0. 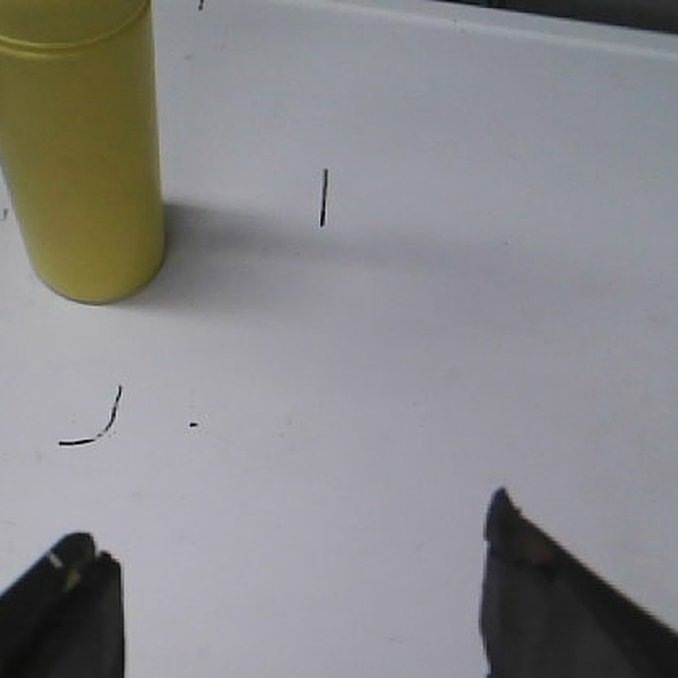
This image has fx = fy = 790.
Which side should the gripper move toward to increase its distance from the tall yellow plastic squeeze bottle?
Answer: Right.
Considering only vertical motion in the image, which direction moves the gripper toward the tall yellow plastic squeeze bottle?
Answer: Up.
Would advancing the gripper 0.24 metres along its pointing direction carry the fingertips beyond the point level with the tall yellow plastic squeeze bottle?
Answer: Yes.
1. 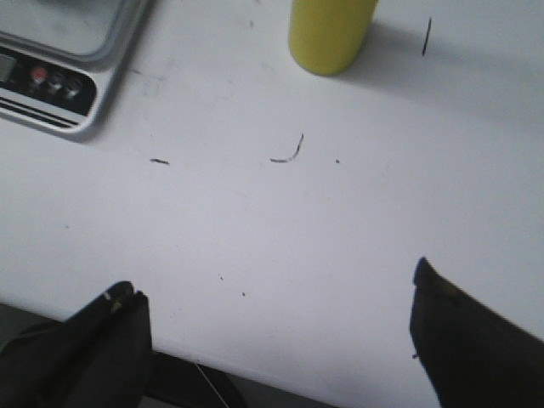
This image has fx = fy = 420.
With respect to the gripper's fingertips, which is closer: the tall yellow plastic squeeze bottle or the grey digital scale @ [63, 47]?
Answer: The tall yellow plastic squeeze bottle.
